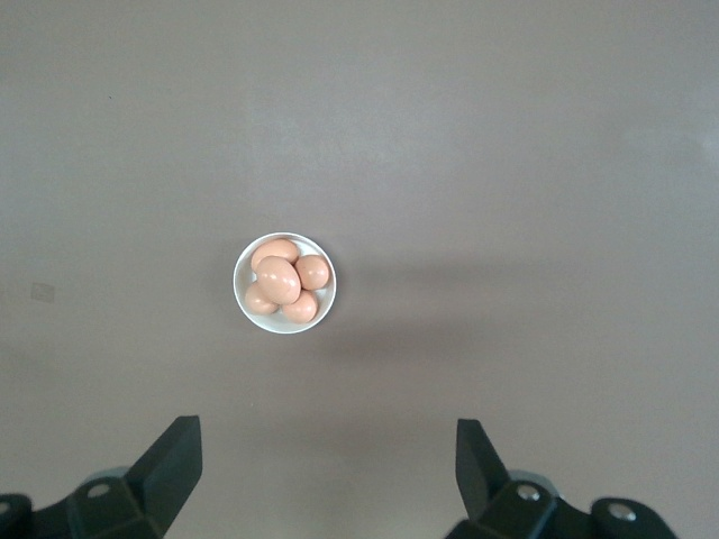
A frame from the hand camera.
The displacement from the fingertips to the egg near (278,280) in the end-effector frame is 3.2 in left, 0.4 in up and 13.1 in forward.
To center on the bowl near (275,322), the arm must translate left.
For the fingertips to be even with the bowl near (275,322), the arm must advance 13.8 in.
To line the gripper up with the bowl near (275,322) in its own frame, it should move 3.5 in left and 1.7 in down.
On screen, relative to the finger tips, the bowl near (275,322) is higher.
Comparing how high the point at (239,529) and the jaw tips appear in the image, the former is lower.
